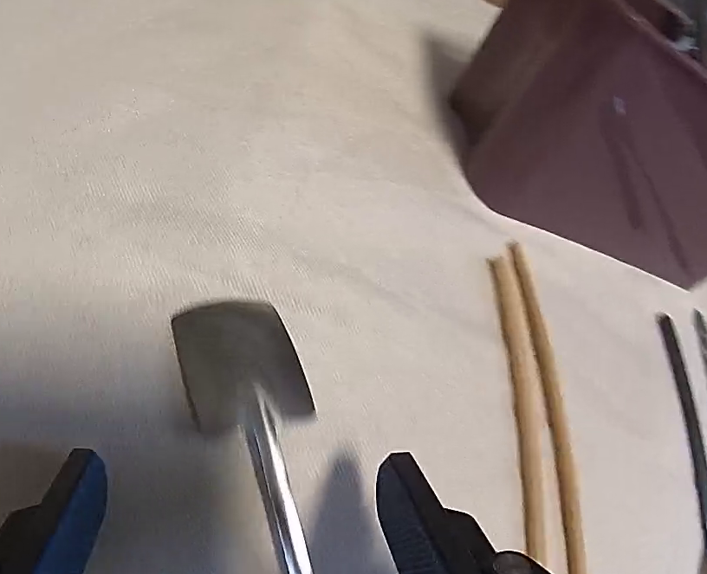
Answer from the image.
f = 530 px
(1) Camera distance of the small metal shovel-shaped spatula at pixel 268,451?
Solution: 0.135 m
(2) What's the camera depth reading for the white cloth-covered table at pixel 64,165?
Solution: 0.151 m
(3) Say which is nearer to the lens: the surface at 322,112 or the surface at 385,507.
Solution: The surface at 385,507
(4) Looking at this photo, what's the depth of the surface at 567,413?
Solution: 0.186 m
